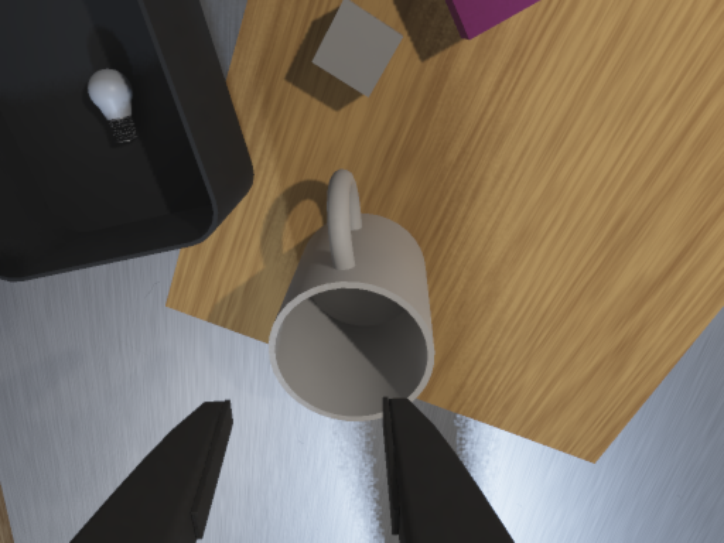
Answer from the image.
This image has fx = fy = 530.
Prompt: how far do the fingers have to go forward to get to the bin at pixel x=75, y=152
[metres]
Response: 0.197m

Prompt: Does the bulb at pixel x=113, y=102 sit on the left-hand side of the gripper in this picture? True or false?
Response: true

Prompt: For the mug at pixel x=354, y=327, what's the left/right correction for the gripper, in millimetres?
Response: 13mm right

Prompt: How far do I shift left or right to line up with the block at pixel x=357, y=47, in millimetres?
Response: 15mm right

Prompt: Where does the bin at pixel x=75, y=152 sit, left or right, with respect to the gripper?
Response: left

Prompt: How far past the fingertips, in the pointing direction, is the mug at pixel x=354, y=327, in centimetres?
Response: 17.7cm

